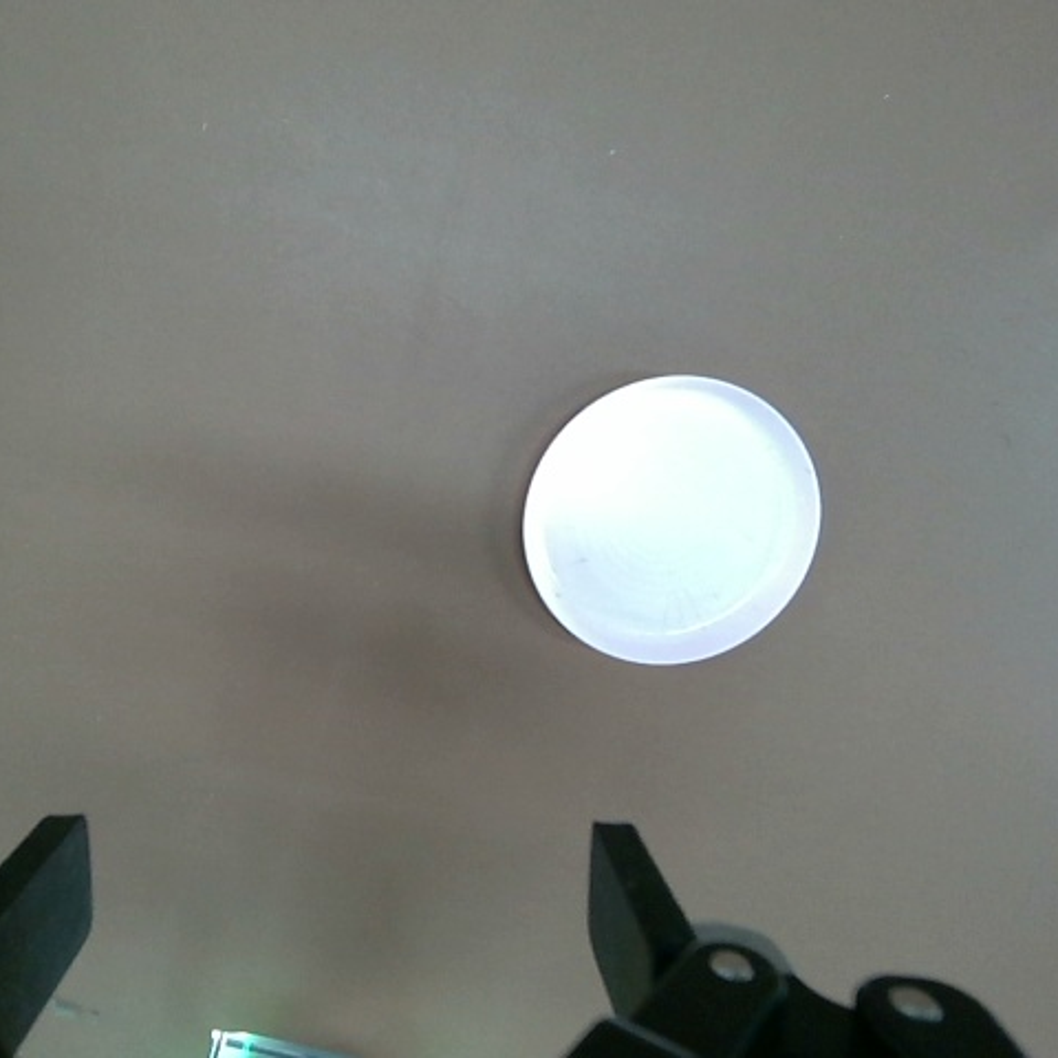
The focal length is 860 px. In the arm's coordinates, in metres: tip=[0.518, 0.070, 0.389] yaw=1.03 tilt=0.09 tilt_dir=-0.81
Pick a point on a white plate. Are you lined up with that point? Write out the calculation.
White plate: at (671, 527)
Spot straight below the gripper: (395, 502)
Offset right in the image ≈ 0.177 m
Offset up in the image ≈ -0.017 m
Image right, in the arm's axes = (cos(yaw), sin(yaw)) = (cos(1.03), sin(1.03)) = (0.515, 0.857)
Image up, in the arm's axes = (-sin(yaw), cos(yaw)) = (-0.857, 0.515)
Move = offset right × image right + offset up × image up = 0.177 × (0.515, 0.857) + (-0.017) × (-0.857, 0.515) = (0.106, 0.143) m
New position = tip + move = (0.518, 0.070) + (0.106, 0.143) = (0.624, 0.213) m
Length of the move = √(0.106² + 0.143²) = 0.178 m
Lined up (within 0.02 m)? 0.178 ≥ 0.02, so no
